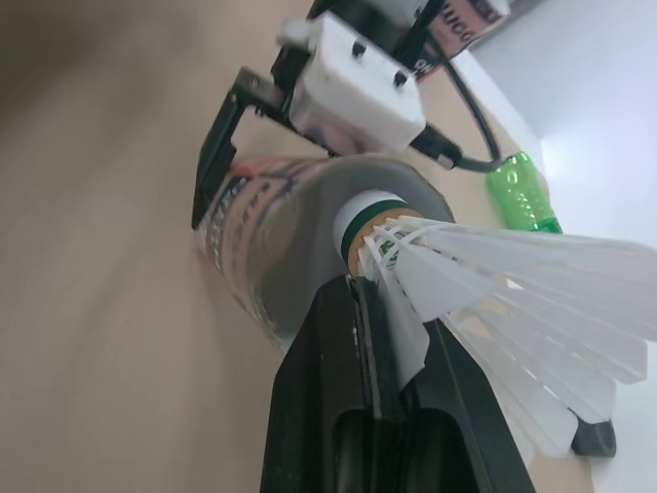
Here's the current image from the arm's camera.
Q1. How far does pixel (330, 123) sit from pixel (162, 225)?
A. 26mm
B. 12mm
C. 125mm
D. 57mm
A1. C

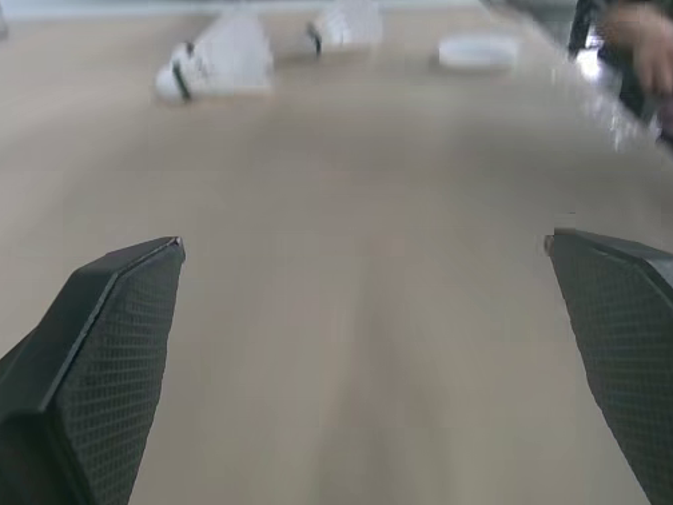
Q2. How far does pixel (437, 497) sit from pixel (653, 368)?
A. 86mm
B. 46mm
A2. A

